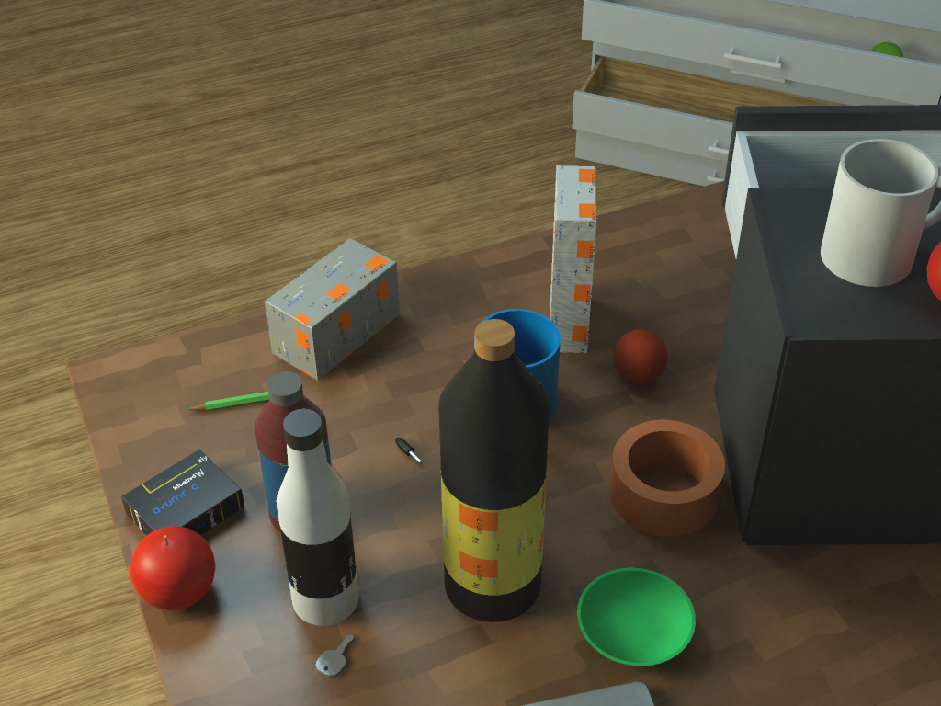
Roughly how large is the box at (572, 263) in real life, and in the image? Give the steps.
Actual span ≈ 19.9 cm
Edges: (569, 352), (577, 167)
Apparent span = √((577 − 569)² + (352 − 167)²) = 185 px
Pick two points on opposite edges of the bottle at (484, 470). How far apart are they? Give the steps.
Actual span ≈ 8.5 cm
Edges: (441, 470), (546, 470)
Apparent span = 546 − 441 = 105 px
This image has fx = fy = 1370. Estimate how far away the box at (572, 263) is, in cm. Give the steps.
Distance = focal length × actual span ÷ apparent span = 1370 × 19.9 ÷ 185 = 147.4 cm
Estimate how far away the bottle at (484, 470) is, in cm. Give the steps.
Distance = focal length × actual span ÷ apparent span = 1370 × 8.5 ÷ 105 = 110.9 cm
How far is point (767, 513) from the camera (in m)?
1.246
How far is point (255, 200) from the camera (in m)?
2.991
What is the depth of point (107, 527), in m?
2.339
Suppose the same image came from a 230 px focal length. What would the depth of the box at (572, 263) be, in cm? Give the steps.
Distance = focal length × actual span ÷ apparent span = 230 × 19.9 ÷ 185 = 24.7 cm
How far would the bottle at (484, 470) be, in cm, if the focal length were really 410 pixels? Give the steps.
Distance = focal length × actual span ÷ apparent span = 410 × 8.5 ÷ 105 = 33.2 cm
